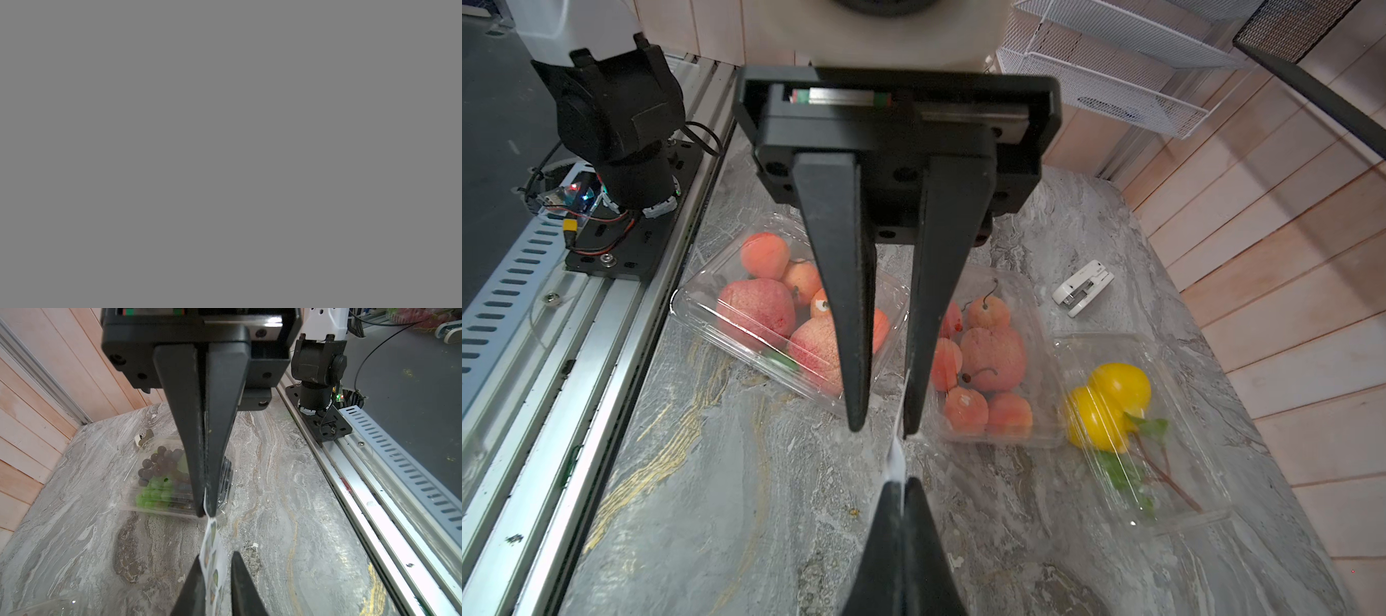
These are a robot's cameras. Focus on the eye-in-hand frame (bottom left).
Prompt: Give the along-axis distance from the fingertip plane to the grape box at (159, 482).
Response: about 0.208 metres

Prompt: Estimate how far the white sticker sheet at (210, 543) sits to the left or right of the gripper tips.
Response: 0.004 metres to the left

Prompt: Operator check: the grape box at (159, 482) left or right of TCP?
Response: left

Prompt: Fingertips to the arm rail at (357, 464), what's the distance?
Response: about 0.329 metres

